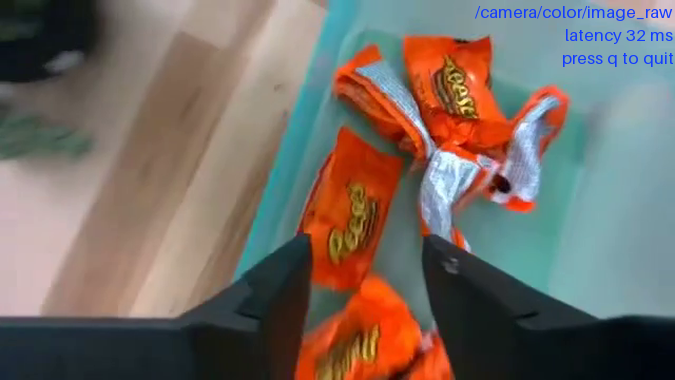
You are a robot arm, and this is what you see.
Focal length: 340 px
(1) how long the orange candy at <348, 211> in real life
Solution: 7.6 cm.
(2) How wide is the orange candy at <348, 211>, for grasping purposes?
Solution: 4.1 cm.
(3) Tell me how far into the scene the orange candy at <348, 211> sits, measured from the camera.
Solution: 16.8 cm.
